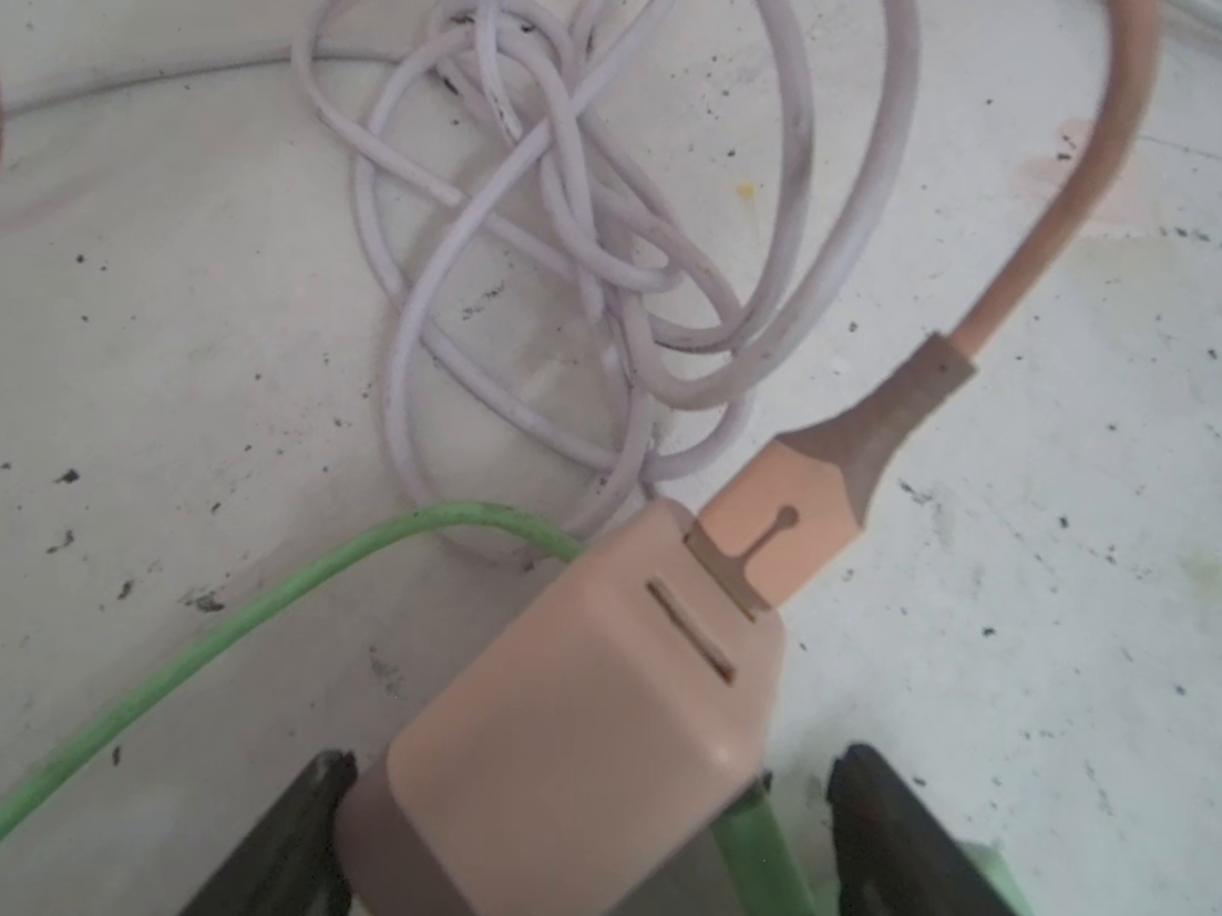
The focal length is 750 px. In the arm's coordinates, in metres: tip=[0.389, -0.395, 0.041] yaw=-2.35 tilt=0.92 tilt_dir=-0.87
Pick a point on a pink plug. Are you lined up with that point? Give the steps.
Pink plug: at (771, 537)
Spot straight below the gripper: (593, 802)
Error right in the picture ~ 0.014 m
Error up in the picture ~ 0.023 m
Picture right, in the arm's axes = (cos(yaw), sin(yaw)) = (cos(-2.35), sin(-2.35)) = (-0.703, -0.711)
Picture up, in the arm's axes = (-sin(yaw), cos(yaw)) = (0.711, -0.703)
Move = error right * picture right + error up * picture up = 0.014 * (-0.703, -0.711) + 0.023 * (0.711, -0.703) = (0.007, -0.026) m
Goal = tip + move = (0.389, -0.395) + (0.007, -0.026) = (0.396, -0.421) m
Length of the move = sqrt(0.007**2 + (-0.026)**2) = 0.027 m
Lined up (within 0.02 m)? 0.027 >= 0.02, so no
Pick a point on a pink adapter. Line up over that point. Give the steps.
Pink adapter: at (574, 742)
Spot straight below the gripper: (593, 802)
Error right in the picture ~ -0.006 m
Error up in the picture ~ 0.006 m
Picture right, in the arm's axes = (cos(yaw), sin(yaw)) = (cos(-2.35), sin(-2.35)) = (-0.703, -0.711)
Picture up, in the arm's axes = (-sin(yaw), cos(yaw)) = (0.711, -0.703)
Move = error right * picture right + error up * picture up = -0.006 * (-0.703, -0.711) + 0.006 * (0.711, -0.703) = (0.008, 0.000) m
Goal = tip + move = (0.389, -0.395) + (0.008, 0.000) = (0.397, -0.395) m
Length of the move = sqrt(0.008**2 + 0.000**2) = 0.008 m
Lined up before the move (within 0.02 m)? 0.008 < 0.02, so yes
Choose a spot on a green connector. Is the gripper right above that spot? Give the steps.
Green connector: at (760, 870)
Spot straight below the gripper: (593, 802)
Error right in the picture ~ 0.023 m
Error up in the picture ~ -0.008 m
Picture right, in the arm's axes = (cos(yaw), sin(yaw)) = (cos(-2.35), sin(-2.35)) = (-0.703, -0.711)
Picture up, in the arm's axes = (-sin(yaw), cos(yaw)) = (0.711, -0.703)
Move = error right * picture right + error up * picture up = 0.023 * (-0.703, -0.711) + (-0.008) * (0.711, -0.703) = (-0.022, -0.011) m
Goal = tip + move = (0.389, -0.395) + (-0.022, -0.011) = (0.367, -0.406) m
Length of the move = sqrt((-0.022)**2 + (-0.011)**2) = 0.025 m
Lined up (within 0.02 m)? 0.025 >= 0.02, so no
